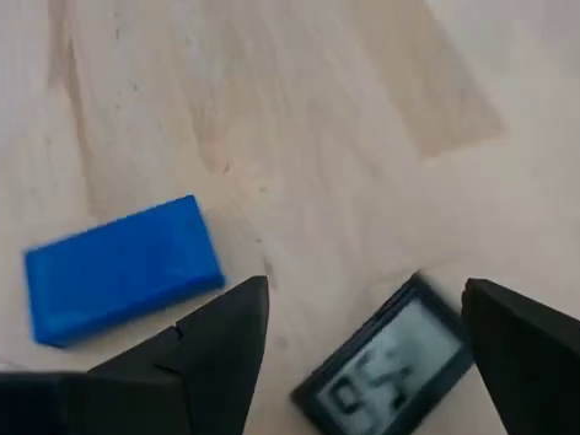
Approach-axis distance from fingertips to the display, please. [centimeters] 1.1
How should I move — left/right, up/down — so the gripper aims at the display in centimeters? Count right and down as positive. +1.2, +3.6
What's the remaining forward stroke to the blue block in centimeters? 2.6
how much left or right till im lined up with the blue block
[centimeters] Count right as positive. -8.1
